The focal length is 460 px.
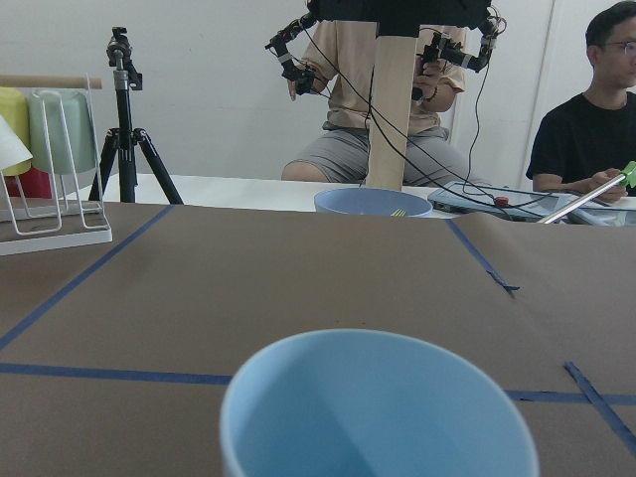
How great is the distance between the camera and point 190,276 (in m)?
0.444

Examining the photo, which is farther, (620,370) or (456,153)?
(456,153)

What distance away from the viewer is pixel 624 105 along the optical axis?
1585 millimetres

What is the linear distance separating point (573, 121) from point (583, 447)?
1605mm

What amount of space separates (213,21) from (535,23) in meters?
1.597

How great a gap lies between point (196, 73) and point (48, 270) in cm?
212.1

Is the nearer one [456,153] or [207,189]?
[207,189]

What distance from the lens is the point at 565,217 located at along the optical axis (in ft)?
3.462

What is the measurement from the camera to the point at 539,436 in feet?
0.858

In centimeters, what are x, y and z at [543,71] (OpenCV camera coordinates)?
(115.5, -87.5, 237.3)

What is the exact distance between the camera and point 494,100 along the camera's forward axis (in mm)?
2420

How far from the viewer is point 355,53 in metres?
1.536

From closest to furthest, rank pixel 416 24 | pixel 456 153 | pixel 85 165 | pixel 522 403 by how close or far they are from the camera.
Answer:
pixel 522 403
pixel 85 165
pixel 416 24
pixel 456 153

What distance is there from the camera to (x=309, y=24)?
1.205 metres

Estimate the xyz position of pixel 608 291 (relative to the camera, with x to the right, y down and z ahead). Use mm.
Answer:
(286, 50, 454)

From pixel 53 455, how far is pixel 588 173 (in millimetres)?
1733

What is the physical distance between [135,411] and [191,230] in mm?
330

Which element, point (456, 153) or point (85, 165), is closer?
point (85, 165)

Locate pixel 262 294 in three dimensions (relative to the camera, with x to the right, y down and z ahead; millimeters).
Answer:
(-50, 48, 415)

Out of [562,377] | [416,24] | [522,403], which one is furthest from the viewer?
[416,24]

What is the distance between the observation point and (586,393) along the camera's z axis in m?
0.301

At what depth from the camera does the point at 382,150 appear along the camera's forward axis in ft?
3.995

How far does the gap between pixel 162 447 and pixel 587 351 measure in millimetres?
307
